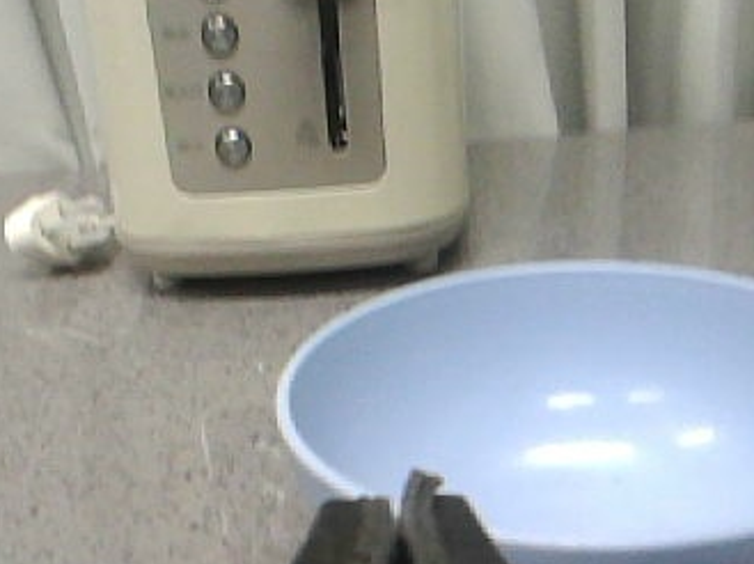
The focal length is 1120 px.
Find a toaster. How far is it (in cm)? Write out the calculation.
Location: (271, 33)
Endpoints: (89, 51), (458, 35)
Apparent size = √((458 - 89)² + (51 - 35)²) = 369 px
Actual size ≈ 14.0 cm
Depth = focal length · actual size / apparent size = 1120 · 14.0 / 369 = 42.5 cm
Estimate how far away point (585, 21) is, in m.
0.67
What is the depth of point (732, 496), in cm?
27.4
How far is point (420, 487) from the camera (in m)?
0.12
